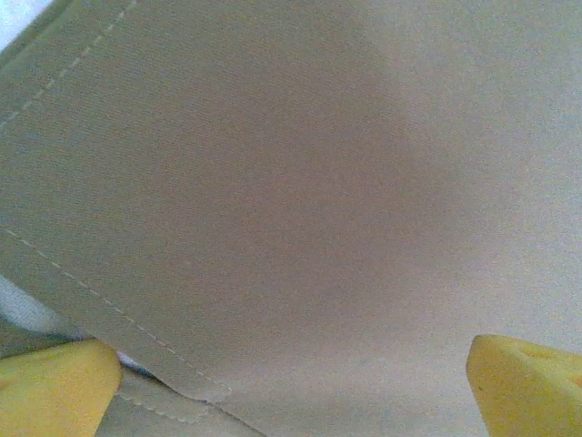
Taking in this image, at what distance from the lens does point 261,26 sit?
7.5 cm

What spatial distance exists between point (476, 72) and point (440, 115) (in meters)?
0.014

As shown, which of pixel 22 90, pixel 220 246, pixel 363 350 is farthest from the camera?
pixel 363 350

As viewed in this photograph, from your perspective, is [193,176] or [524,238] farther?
[524,238]

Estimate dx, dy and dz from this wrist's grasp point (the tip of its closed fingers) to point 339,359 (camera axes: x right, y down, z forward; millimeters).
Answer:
(17, 10, 23)

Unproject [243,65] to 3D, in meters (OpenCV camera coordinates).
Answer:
(-0.009, -0.033, 0.076)

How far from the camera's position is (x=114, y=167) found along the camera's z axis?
7.6cm

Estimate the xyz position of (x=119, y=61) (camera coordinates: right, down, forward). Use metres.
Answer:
(-0.032, -0.031, 0.069)

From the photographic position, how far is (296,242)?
9.5cm

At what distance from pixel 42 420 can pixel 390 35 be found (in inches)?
4.32

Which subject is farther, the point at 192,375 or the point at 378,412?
the point at 378,412

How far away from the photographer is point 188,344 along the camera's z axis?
9.8 centimetres

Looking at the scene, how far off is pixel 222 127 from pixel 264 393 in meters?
0.082

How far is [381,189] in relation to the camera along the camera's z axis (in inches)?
3.84

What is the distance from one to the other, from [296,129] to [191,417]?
8.9 centimetres

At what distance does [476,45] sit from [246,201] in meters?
0.071

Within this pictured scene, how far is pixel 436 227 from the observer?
0.354 ft

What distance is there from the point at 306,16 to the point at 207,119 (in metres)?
0.031

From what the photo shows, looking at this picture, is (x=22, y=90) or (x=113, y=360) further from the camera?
(x=113, y=360)

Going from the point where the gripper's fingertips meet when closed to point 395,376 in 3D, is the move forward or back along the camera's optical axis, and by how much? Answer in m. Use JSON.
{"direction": "forward", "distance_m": 0.034}

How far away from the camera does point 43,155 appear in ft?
0.233

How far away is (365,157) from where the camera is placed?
0.093 metres

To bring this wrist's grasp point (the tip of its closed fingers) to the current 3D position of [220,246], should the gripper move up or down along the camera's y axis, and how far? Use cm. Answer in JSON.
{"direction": "up", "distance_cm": 2.9}

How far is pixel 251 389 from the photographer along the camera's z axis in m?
0.109

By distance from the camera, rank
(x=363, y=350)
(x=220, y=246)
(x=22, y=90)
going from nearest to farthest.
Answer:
(x=22, y=90)
(x=220, y=246)
(x=363, y=350)

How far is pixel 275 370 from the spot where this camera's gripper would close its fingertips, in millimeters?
20

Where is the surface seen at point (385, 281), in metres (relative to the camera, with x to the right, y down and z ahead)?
(0.031, 0.019, 0.110)
